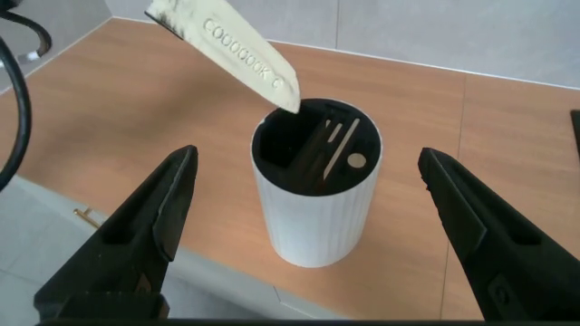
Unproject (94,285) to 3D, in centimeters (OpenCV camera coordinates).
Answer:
(-4.2, 2.7, 6.4)

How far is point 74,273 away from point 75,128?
2.595 feet

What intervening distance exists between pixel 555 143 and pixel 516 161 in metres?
0.096

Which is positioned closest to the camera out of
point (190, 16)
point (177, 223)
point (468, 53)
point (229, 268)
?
point (177, 223)

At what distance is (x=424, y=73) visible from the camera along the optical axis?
70.2cm

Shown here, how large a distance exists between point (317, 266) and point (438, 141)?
34.5 cm

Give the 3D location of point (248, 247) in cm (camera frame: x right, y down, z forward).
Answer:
(-6.3, 13.7, 47.2)

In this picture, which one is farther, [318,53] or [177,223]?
[318,53]

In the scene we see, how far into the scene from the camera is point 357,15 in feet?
2.279

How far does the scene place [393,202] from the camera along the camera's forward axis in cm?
49.9

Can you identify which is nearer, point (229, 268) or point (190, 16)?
point (190, 16)

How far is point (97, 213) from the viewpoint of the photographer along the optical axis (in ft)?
1.810

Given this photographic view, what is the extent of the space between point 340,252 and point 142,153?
45.9 cm

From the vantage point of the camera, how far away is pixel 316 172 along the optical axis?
1.035ft

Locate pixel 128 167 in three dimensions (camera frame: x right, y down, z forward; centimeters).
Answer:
(-32.6, 1.3, 60.2)

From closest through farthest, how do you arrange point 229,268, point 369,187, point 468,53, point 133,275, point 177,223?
point 133,275, point 177,223, point 369,187, point 229,268, point 468,53

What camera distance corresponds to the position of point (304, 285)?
0.428m

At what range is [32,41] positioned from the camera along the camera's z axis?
2.644 ft

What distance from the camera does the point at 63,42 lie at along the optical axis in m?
0.883

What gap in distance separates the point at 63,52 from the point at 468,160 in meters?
1.122

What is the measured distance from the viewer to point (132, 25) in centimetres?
99.5

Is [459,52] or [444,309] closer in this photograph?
[444,309]

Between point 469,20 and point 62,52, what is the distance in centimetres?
109.5
